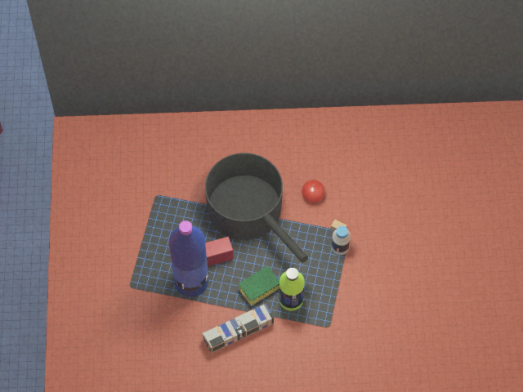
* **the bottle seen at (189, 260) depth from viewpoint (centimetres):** 347
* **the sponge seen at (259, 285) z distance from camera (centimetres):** 364
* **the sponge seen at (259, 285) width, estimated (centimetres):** 7
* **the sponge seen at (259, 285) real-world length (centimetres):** 9
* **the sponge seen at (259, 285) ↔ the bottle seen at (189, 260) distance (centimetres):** 25
